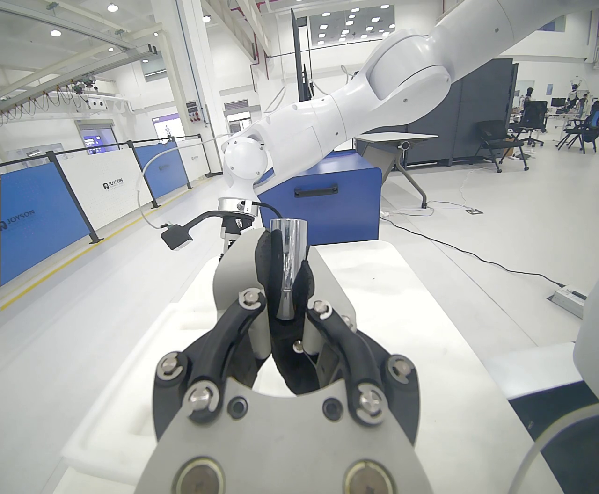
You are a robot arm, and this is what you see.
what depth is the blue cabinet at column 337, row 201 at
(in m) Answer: Around 0.73 m
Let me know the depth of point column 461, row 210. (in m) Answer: Around 2.21 m
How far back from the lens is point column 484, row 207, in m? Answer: Around 2.20 m
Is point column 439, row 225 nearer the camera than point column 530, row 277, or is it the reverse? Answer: Point column 530, row 277
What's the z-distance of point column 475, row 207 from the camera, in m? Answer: Around 2.26 m
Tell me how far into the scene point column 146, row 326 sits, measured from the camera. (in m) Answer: Around 1.39 m
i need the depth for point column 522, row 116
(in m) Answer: Around 3.40 m
